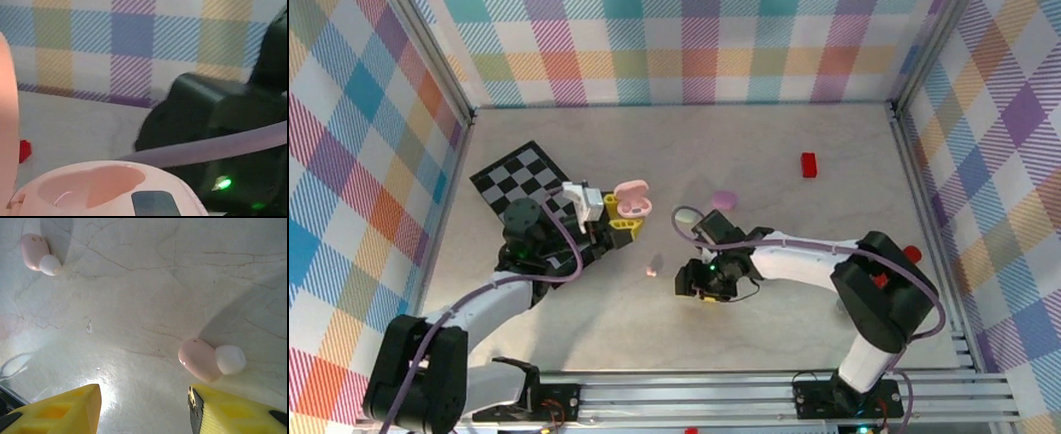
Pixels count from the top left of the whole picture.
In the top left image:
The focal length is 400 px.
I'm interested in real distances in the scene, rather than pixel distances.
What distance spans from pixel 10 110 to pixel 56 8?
0.77 meters

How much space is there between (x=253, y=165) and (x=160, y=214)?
134 mm

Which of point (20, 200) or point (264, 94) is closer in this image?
point (20, 200)

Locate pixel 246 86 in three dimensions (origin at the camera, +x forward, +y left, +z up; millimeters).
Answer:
(228, -57, 12)

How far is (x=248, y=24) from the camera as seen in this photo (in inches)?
29.44

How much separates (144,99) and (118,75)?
7.6 cm

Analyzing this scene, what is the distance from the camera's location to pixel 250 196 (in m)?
0.20

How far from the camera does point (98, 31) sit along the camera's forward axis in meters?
0.82

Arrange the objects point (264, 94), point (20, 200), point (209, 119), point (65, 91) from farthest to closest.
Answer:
point (65, 91) > point (264, 94) > point (209, 119) > point (20, 200)

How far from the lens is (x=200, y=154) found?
166 millimetres

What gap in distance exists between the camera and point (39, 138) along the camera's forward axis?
637mm

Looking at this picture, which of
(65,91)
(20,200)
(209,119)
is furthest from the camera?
(65,91)

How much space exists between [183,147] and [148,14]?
0.64 m

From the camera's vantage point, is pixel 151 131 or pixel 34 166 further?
pixel 34 166

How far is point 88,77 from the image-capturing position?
86.1 centimetres

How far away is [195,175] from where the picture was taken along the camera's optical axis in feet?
0.61

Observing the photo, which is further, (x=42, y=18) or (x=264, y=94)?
(x=42, y=18)

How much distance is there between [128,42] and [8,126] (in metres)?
0.73

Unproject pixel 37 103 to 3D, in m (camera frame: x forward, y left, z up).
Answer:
(0.767, 0.209, 0.009)

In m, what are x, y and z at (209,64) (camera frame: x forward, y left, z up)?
(0.791, -0.128, 0.086)

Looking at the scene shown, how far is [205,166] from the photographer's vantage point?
0.18 metres

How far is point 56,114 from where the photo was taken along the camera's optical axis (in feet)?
2.37

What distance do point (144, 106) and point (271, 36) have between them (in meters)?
0.61
